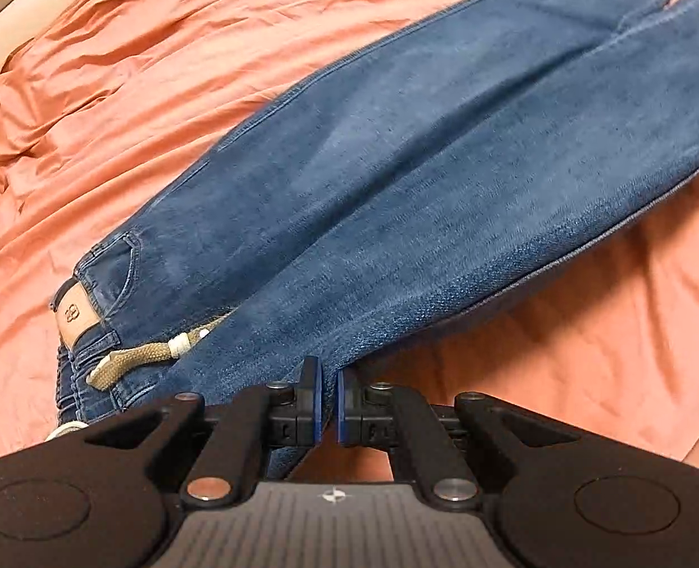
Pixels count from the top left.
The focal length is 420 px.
- depth from camera for pixel (417, 4)
A rough figure will do.
- approximately 45cm
- Tell me the distance from the viewpoint to pixel (670, 281). A rough figure will do.
- approximately 20cm
- Looking at this photo, what's the depth of pixel (416, 422)? A rough figure will do.
- approximately 8cm
